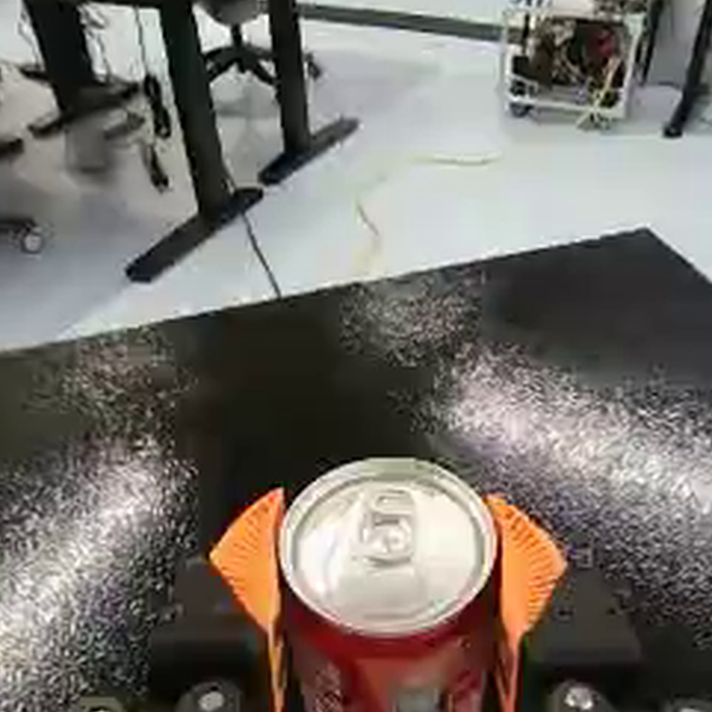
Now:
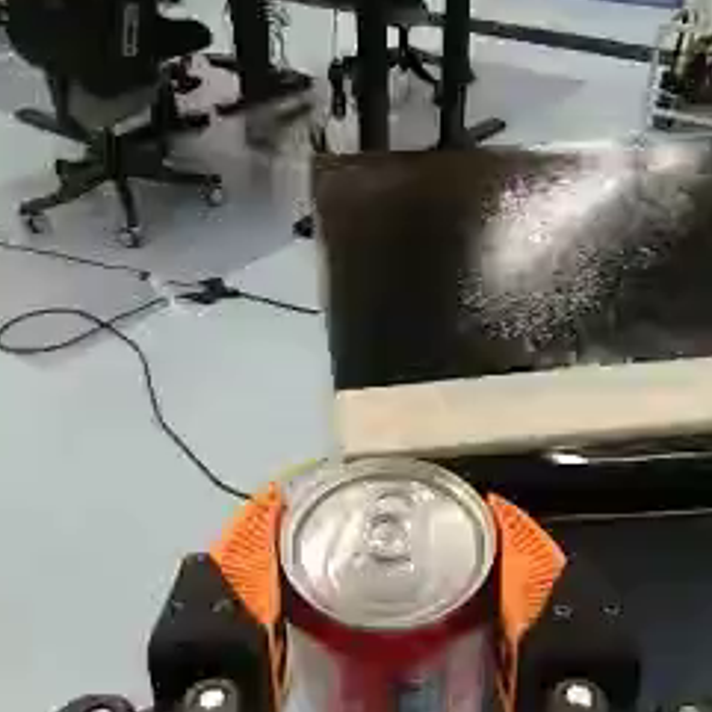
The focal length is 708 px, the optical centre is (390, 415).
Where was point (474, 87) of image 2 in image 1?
[319, 83]
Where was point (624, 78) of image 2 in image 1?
[476, 61]
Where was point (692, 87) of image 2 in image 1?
[545, 70]
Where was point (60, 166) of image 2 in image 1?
out of view
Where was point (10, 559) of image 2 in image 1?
out of view
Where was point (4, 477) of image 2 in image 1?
out of view
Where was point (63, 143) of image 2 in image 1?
out of view
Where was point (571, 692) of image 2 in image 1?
on the gripper
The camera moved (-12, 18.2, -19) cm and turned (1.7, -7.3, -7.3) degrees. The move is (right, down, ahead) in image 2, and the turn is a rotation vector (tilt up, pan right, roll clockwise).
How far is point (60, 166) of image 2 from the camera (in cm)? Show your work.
In image 1: out of view, so can't triangulate
Depth ~ 239.0 cm
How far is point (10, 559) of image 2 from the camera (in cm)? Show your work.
In image 1: out of view, so can't triangulate
Depth ~ 125.3 cm
